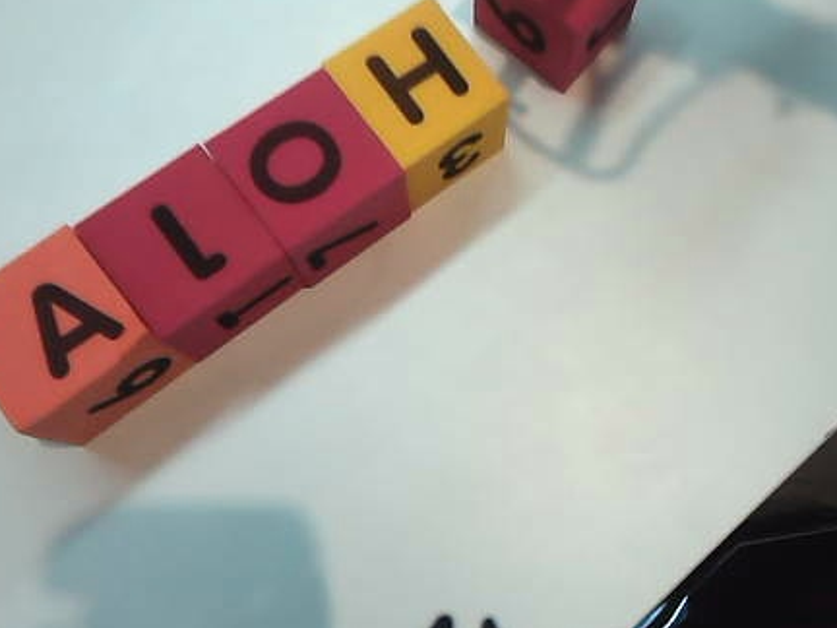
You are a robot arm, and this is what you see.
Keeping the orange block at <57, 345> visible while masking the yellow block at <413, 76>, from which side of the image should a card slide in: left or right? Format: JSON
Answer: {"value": "right"}
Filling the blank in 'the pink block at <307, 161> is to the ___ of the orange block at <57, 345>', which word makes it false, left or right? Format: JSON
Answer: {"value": "left"}
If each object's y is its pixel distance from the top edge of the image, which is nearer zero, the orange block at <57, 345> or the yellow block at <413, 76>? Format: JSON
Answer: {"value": "the yellow block"}
